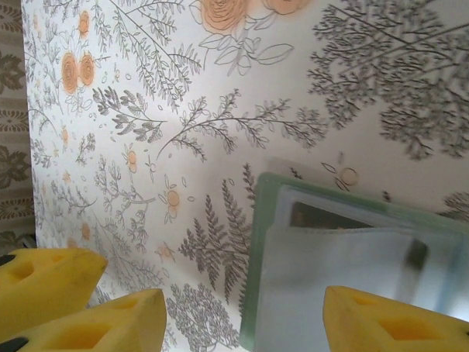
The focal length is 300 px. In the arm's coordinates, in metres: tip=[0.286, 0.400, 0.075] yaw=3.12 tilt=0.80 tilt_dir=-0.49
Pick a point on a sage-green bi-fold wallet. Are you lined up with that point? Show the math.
Sage-green bi-fold wallet: pixel (446, 255)
Where the gripper would land if lowered straight down: (320, 259)
Error right in the image ≈ 0.044 m
Error up in the image ≈ 0.011 m
Image right, in the arm's axes = (cos(yaw), sin(yaw)) = (cos(3.12), sin(3.12)) = (-1.000, 0.022)
Image up, in the arm's axes = (-sin(yaw), cos(yaw)) = (-0.022, -1.000)
Move = error right × image right + error up × image up = 0.044 × (-1.000, 0.022) + 0.011 × (-0.022, -1.000) = (-0.044, -0.010) m
Goal = tip + move = (0.286, 0.400) + (-0.044, -0.010) = (0.242, 0.390) m
Distance to move = √((-0.044)² + (-0.010)²) = 0.045 m
Lined up (within 0.02 m)? 0.045 ≥ 0.02, so no
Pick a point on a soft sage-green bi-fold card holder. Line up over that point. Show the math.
Soft sage-green bi-fold card holder: pixel (318, 236)
Where the gripper would land if lowered straight down: (320, 259)
Error right in the image ≈ -0.001 m
Error up in the image ≈ 0.010 m
Image right, in the arm's axes = (cos(yaw), sin(yaw)) = (cos(3.12), sin(3.12)) = (-1.000, 0.022)
Image up, in the arm's axes = (-sin(yaw), cos(yaw)) = (-0.022, -1.000)
Move = error right × image right + error up × image up = -0.001 × (-1.000, 0.022) + 0.010 × (-0.022, -1.000) = (0.001, -0.010) m
Goal = tip + move = (0.286, 0.400) + (0.001, -0.010) = (0.287, 0.390) m
Distance to move = √(0.001² + (-0.010)²) = 0.010 m
Lined up to begin with (within 0.02 m)? 0.010 < 0.02, so yes
